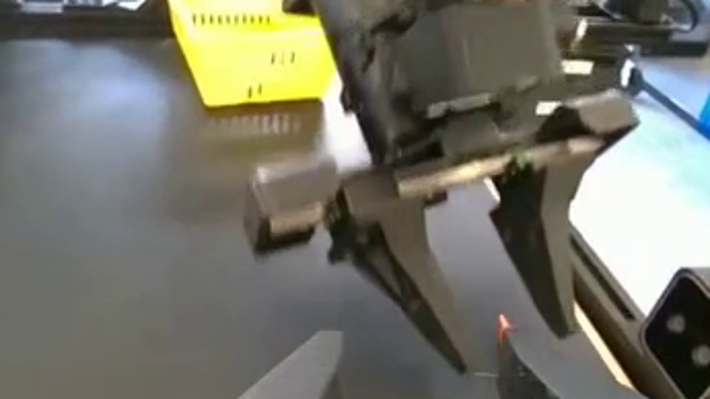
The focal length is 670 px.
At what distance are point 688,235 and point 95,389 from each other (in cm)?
202.9

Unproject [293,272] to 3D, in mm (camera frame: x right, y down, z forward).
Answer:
(-31, 37, 334)

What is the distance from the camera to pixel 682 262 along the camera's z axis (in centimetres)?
185.7

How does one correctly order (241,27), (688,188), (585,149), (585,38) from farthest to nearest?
(688,188)
(585,38)
(241,27)
(585,149)

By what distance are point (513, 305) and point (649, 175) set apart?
83.93 inches

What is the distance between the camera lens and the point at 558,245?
27.6 centimetres

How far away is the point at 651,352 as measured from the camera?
0.287 m

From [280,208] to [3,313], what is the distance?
14.0 cm

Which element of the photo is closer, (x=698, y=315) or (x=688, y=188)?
(x=698, y=315)

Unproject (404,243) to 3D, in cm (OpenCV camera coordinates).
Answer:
(1.9, 1.8, 26.1)

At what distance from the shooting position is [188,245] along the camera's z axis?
342 millimetres

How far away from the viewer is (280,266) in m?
0.336

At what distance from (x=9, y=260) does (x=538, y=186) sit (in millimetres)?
250

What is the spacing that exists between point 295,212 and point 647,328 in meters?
0.163

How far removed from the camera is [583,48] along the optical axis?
66.7 cm

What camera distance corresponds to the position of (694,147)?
8.193 feet

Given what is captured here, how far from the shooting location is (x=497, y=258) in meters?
0.363

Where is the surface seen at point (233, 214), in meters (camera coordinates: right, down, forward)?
(-0.068, 0.009, 0.369)

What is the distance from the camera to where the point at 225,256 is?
1.112ft

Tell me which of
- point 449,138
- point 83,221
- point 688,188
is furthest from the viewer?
point 688,188

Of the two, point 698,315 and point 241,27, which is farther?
point 241,27

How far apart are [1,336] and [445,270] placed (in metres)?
0.213

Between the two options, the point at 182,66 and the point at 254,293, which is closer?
the point at 254,293
